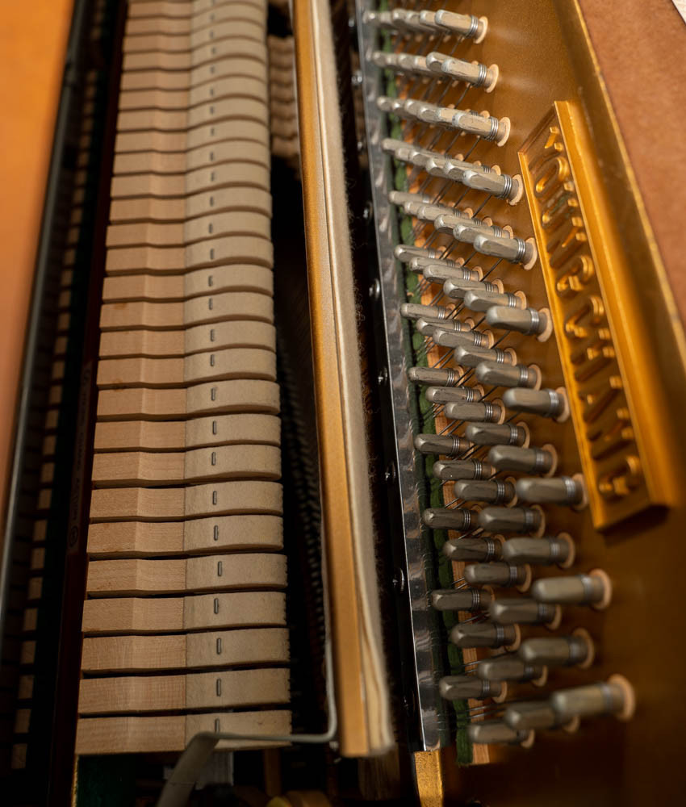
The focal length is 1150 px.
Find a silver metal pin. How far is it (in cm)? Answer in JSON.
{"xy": [575, 590], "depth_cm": 39.8}
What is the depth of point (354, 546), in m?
0.417
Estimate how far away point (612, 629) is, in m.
0.397
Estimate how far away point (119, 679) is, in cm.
46.5
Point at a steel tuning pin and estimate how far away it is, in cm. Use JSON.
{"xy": [596, 700], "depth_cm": 38.5}
